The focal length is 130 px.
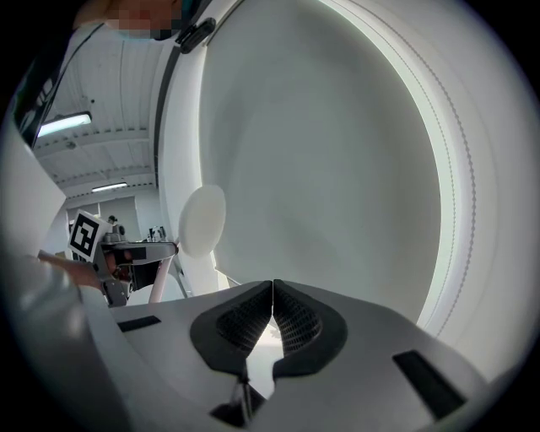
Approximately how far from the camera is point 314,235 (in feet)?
0.748

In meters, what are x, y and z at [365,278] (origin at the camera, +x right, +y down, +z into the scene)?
(0.155, 0.102, 0.169)

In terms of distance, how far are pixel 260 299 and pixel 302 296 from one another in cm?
3.2

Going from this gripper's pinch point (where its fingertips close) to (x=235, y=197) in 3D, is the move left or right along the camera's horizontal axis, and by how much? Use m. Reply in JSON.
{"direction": "left", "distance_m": 0.105}

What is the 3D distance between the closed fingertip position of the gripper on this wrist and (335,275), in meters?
0.170

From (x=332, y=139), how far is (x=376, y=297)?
272mm

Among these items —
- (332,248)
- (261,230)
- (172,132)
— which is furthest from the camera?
(172,132)

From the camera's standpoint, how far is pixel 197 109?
0.556 m

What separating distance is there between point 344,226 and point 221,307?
195mm

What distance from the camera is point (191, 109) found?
0.542 metres

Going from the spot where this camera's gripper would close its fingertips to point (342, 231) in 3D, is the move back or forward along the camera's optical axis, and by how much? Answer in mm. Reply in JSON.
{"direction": "forward", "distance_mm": 84}

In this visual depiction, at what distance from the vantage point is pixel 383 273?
0.149 m

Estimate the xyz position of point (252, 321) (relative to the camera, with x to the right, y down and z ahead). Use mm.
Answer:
(-14, 78, 79)

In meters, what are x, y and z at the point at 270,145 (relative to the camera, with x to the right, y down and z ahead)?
(-0.002, -0.157, 0.260)

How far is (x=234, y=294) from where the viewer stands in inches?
3.18

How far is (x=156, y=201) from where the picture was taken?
12.589ft

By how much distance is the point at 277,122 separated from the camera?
0.235 metres

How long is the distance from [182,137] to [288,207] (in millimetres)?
714

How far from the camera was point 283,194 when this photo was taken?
26.0 cm

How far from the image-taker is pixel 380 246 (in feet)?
0.496

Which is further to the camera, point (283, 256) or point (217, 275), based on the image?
point (217, 275)

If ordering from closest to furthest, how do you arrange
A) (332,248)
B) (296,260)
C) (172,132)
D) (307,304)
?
1. (307,304)
2. (332,248)
3. (296,260)
4. (172,132)

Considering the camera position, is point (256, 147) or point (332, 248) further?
point (256, 147)

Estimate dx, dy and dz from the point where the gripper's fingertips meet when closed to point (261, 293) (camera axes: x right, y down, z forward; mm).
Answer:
(0, 6, -17)

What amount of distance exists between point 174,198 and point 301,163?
2.037 ft

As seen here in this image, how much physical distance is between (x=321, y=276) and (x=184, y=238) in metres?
0.254

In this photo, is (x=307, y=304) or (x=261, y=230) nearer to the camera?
(x=307, y=304)
